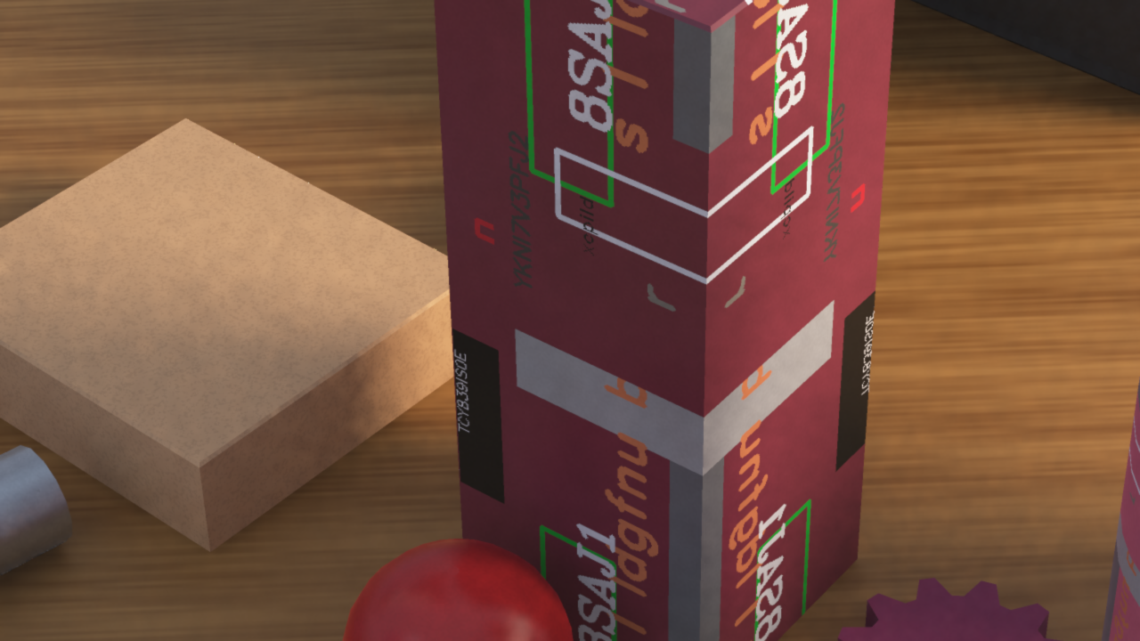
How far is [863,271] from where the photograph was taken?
2.090 feet

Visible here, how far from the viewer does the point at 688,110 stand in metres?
0.55

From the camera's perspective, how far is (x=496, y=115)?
1.935 feet

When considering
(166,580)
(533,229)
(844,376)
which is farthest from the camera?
(166,580)

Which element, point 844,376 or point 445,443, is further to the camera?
point 445,443

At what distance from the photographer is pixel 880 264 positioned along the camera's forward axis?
2.609ft

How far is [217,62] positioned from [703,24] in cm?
37.0

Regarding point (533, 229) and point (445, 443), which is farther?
point (445, 443)

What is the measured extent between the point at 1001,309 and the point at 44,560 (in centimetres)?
27.1

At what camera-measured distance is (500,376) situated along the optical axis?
2.085 ft

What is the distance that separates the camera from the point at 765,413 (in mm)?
623

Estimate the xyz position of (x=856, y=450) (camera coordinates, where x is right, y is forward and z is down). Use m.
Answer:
(0.069, 0.673, 0.031)

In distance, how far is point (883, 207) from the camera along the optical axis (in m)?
0.82

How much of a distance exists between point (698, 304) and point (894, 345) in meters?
0.20

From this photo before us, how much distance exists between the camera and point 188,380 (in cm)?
71.2

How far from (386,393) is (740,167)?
0.19m

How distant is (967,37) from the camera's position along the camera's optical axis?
88.7 cm

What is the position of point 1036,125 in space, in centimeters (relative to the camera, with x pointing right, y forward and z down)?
(14.1, 84.8, -5.9)

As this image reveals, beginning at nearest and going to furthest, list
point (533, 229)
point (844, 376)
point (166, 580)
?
point (533, 229)
point (844, 376)
point (166, 580)

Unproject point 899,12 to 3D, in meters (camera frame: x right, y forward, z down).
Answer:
(0.106, 0.899, -0.099)

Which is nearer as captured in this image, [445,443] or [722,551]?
[722,551]

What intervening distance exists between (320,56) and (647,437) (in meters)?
0.31

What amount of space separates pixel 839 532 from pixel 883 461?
51mm
